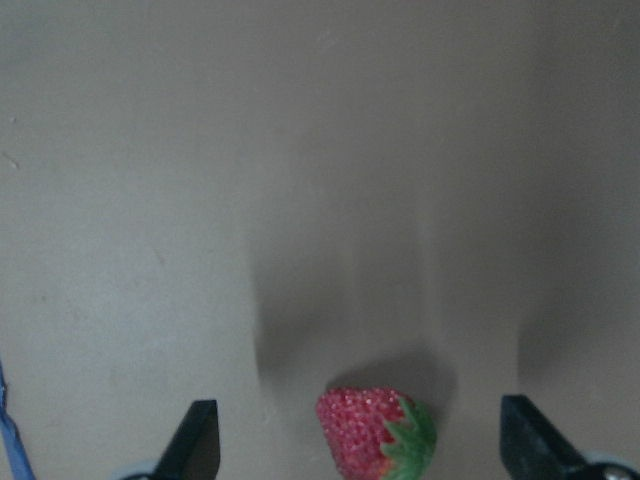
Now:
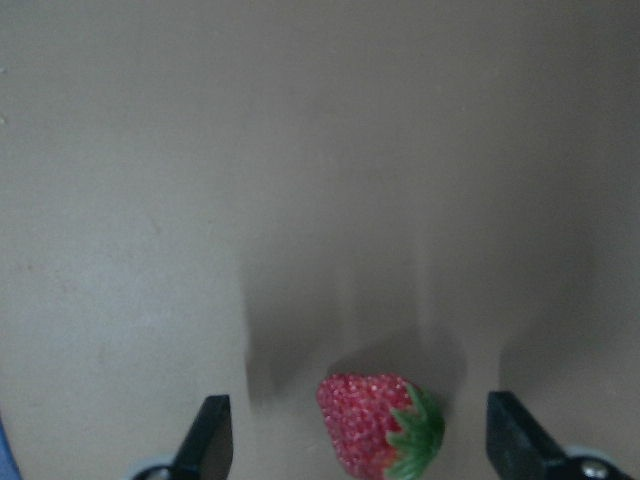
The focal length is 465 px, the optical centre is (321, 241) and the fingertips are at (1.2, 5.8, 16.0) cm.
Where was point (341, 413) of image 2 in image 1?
[338, 426]
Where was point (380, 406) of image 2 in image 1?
[374, 419]
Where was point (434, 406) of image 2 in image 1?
[425, 417]
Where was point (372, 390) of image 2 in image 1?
[367, 404]
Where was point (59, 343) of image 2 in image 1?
[73, 367]
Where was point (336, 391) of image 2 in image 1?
[334, 405]
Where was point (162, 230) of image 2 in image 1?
[165, 260]
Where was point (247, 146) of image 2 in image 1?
[242, 181]
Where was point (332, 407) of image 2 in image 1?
[330, 420]
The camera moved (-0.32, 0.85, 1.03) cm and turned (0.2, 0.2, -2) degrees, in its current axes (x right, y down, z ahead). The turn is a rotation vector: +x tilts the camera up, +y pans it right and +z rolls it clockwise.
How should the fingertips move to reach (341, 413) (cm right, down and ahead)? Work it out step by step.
Same point in image 1: (338, 426)
Lens distortion: small
With the camera's turn undone = (338, 426) rotated by (-0.2, -0.2, 2) degrees = (330, 428)
Parallax in y = 428 - 413 = 15 px
Pixels from centre = 428 - 241 = 187 px
Depth = (focal length * move down - pixels from centre * move ahead) / parallax = (465 * 0.85 - 187 * 1.03) / 15 = (395.25 - 192.61) / 15 = 202.64 / 15 = 13.5 cm
Right of the camera = (x - centre x) * depth / focal length = (341 - 321) * 13.5 / 465 = 0.6 cm
Down from the camera = (y - centre y) * depth / focal length = (413 - 241) * 13.5 / 465 = 5.0 cm
From the fingertips = (right, down, depth) - fingertips = (0.6, 5.0, 13.5) - (1.2, 5.8, 16.0) = (-0.6, -0.8, -2.5) cm
Between the fingers? maybe
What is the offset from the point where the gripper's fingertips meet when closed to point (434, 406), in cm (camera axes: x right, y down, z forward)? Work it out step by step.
Same point in image 1: (425, 417)
Lens distortion: small
With the camera's turn undone = (425, 417) rotated by (-0.2, -0.2, 2) degrees = (417, 422)
Parallax in x = 417 - 434 = -17 px
Pixels from centre = 417 - 321 = 96 px
Depth = (focal length * move right - pixels from centre * move ahead) / parallax = (465 * (-0.32) - 96 * 1.03) / (-17) = (-148.8 - 98.88) / (-17) = -247.68 / (-17) = 14.6 cm
Right of the camera = (x - centre x) * depth / focal length = (434 - 321) * 14.6 / 465 = 3.5 cm
Down from the camera = (y - centre y) * depth / focal length = (406 - 241) * 14.6 / 465 = 5.2 cm
From the fingertips = (right, down, depth) - fingertips = (3.5, 5.2, 14.6) - (1.2, 5.8, 16.0) = (2.3, -0.6, -1.4) cm
Between the fingers? maybe
